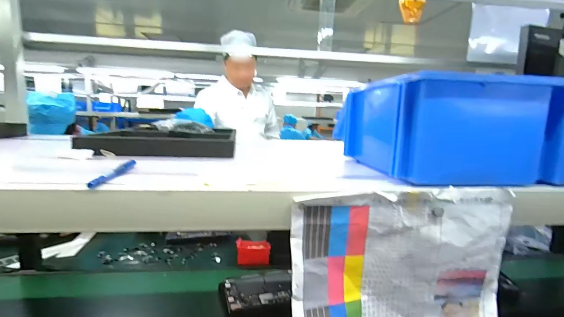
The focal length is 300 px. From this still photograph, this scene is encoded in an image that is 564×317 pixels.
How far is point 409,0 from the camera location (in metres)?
1.14

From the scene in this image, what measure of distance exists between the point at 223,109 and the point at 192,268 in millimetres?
959

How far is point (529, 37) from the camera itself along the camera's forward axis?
0.94 m

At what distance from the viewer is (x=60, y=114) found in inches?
45.90

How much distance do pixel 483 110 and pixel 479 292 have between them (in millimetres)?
257

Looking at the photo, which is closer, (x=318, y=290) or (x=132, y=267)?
(x=318, y=290)

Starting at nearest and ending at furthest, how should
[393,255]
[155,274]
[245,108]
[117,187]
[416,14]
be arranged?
[117,187] → [393,255] → [155,274] → [416,14] → [245,108]

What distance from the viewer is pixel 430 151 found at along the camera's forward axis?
409 mm

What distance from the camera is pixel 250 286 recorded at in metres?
0.93

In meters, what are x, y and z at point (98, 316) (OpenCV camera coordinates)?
(-0.706, 0.609, 1.138)

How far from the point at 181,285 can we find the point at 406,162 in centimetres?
94.0

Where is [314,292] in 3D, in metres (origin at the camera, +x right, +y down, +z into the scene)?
(0.040, 0.168, 0.371)

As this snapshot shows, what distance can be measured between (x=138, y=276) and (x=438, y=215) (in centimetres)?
99.1

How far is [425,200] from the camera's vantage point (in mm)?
376

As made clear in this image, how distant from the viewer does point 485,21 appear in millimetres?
1155

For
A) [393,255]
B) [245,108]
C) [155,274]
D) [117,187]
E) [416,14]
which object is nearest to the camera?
[117,187]

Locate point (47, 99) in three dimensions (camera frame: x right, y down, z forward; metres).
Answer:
(-0.866, -0.219, 1.095)

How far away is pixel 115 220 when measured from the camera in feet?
1.07

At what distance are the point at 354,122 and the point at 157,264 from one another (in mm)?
889

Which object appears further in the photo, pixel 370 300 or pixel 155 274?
pixel 155 274

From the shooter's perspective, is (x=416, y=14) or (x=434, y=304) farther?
(x=416, y=14)

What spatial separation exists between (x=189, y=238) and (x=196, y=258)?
6.56 inches

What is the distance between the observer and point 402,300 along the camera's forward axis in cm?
40.6
